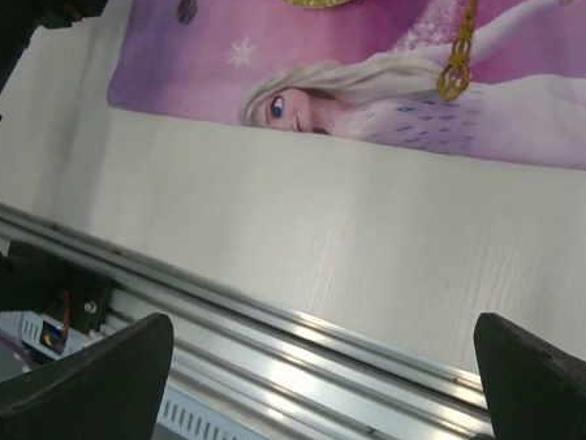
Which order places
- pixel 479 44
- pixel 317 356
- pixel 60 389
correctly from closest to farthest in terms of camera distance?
pixel 60 389 < pixel 479 44 < pixel 317 356

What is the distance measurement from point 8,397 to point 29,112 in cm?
71.7

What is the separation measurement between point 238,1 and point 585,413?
20.70 inches

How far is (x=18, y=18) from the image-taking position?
1.716 ft

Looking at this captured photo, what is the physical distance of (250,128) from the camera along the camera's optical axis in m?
0.505

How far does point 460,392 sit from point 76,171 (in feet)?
1.684

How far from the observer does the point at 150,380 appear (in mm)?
132

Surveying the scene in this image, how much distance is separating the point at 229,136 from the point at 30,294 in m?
0.288

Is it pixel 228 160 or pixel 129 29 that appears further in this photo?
pixel 129 29

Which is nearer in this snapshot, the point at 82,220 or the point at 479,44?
the point at 479,44

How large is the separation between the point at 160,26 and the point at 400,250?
1.249 feet

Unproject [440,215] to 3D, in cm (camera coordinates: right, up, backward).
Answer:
(11.6, 0.4, -39.1)

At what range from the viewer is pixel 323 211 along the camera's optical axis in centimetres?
45.0

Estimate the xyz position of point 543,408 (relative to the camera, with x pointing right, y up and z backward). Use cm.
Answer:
(5.1, -3.8, -9.7)

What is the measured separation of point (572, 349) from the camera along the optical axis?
329 millimetres

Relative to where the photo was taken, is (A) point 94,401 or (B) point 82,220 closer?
(A) point 94,401

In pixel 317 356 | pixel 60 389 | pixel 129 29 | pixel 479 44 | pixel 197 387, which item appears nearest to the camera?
pixel 60 389

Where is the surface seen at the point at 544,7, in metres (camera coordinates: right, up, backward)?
(0.184, 0.156, -0.366)

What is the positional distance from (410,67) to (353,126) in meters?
0.067

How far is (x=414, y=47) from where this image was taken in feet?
1.375

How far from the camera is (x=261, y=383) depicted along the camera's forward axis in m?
0.460

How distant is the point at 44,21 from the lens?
0.551 meters

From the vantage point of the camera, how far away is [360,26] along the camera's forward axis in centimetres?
45.0
